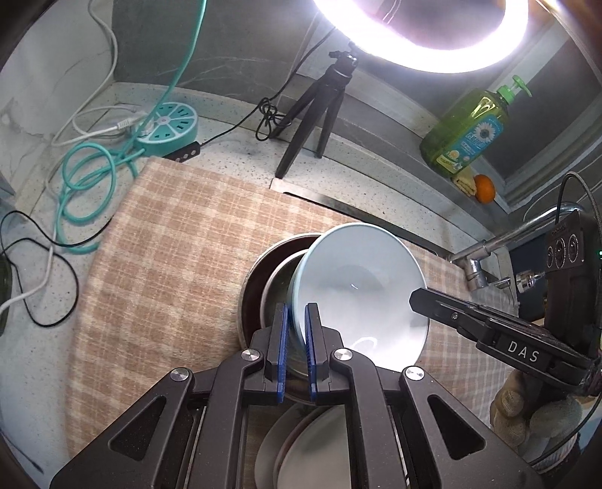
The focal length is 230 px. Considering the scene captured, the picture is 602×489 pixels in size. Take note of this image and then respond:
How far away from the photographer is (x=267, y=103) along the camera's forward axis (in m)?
0.267

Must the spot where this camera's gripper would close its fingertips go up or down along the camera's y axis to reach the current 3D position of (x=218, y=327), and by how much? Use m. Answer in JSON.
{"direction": "down", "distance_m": 0.041}

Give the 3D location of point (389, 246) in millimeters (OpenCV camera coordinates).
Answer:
(68, -2, 162)

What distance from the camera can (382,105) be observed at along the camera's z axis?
15.59 inches

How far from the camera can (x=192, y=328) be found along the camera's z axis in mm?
198

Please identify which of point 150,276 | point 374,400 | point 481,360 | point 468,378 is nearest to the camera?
point 374,400

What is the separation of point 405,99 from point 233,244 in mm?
453

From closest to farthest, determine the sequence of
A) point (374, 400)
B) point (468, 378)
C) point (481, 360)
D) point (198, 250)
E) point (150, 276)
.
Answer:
point (374, 400) → point (150, 276) → point (198, 250) → point (468, 378) → point (481, 360)

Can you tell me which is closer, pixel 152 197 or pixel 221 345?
pixel 221 345

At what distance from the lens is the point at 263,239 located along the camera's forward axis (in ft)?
0.859

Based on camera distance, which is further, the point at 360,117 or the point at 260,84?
the point at 360,117

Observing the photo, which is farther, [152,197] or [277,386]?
[152,197]

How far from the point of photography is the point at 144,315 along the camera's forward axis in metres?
0.184

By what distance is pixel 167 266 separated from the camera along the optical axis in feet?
0.693

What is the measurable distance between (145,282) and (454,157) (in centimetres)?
52.1

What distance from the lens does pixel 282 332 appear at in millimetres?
96

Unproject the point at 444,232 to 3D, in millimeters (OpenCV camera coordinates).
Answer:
(347, -39, 465)

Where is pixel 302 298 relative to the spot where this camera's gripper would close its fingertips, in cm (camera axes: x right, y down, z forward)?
(0.4, -0.4, 1.0)

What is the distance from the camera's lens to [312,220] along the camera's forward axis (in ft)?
0.981

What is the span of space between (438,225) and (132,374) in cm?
60.6

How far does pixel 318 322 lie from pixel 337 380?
0.114ft

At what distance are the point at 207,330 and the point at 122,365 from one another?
0.103 m

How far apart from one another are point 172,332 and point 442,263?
42.7cm

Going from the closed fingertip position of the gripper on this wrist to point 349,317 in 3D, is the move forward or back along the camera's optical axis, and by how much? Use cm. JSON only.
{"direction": "forward", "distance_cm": 3.2}

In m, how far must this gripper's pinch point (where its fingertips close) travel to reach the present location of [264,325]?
0.042

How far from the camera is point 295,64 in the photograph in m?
0.268

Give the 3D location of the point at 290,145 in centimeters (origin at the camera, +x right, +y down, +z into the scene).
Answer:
(-1.0, -14.8, 30.7)
